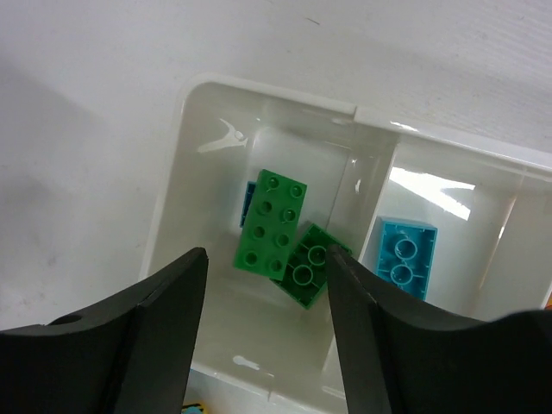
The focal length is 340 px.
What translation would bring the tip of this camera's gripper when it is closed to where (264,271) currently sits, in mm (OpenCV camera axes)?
(-3, 17, 51)

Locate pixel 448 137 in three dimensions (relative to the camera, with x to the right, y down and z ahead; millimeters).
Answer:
(78, -33, 154)

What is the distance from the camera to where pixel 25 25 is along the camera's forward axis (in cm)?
27.0

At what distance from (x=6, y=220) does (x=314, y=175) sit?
0.271 m

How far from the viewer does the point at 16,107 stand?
0.919ft

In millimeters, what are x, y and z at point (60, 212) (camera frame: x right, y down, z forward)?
(-182, 3, 283)

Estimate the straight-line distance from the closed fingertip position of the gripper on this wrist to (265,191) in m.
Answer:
0.062

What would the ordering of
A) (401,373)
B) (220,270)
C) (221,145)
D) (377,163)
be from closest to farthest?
(401,373), (221,145), (377,163), (220,270)

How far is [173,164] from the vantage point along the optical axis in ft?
0.531

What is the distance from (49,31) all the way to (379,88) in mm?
260

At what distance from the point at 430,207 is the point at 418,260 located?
0.038 metres

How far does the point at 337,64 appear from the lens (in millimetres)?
230

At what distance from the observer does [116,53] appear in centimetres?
25.9

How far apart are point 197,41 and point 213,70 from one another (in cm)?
2.4

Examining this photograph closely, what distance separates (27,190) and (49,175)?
27mm

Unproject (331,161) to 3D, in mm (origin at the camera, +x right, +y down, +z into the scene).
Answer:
(37, -33, 236)

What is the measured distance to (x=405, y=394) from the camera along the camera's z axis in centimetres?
6.2

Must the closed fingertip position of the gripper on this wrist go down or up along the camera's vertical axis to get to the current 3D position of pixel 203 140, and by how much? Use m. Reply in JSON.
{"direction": "up", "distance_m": 0.056}

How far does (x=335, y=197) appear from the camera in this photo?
23.8cm

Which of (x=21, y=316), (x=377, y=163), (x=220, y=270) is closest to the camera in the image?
(x=377, y=163)

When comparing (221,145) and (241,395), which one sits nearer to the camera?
(221,145)

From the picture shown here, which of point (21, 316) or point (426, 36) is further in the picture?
point (21, 316)

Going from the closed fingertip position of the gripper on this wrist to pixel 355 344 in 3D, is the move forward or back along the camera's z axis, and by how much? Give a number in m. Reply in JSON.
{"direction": "back", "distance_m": 0.056}

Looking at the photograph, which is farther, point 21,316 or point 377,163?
point 21,316

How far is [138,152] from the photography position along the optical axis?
26.4 centimetres

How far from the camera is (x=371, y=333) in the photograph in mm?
77

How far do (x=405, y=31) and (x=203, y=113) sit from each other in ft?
0.481
